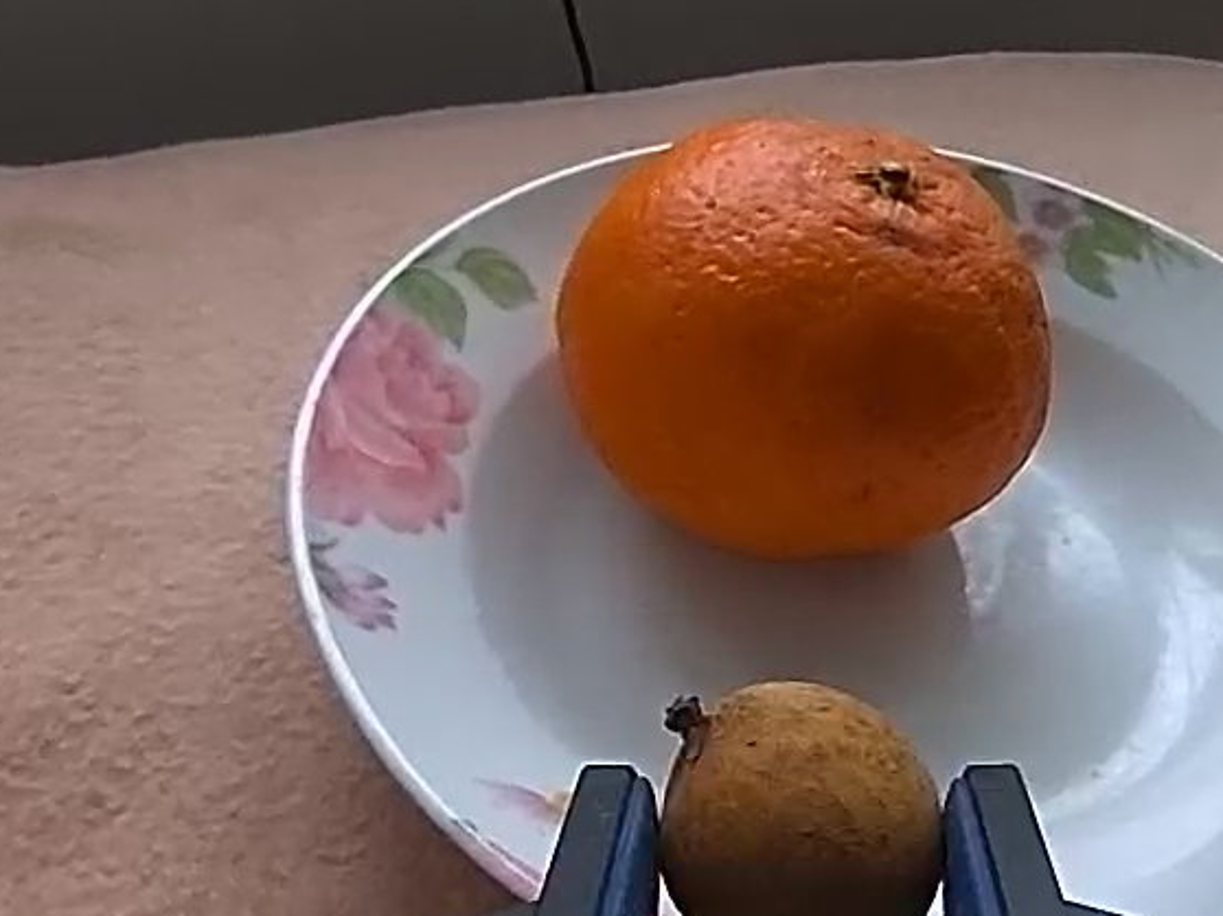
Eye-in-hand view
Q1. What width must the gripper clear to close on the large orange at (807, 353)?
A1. 0.071 metres

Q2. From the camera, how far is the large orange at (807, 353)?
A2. 0.175 metres

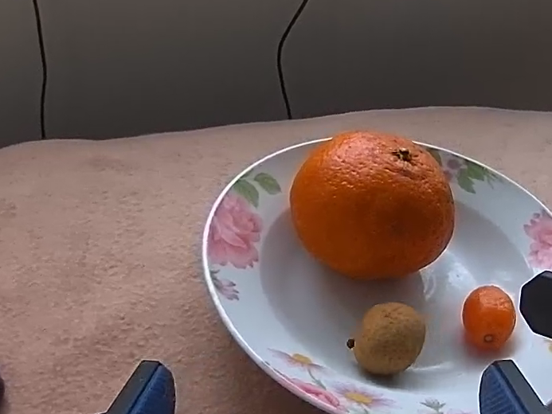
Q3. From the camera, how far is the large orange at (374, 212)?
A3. 0.193 metres

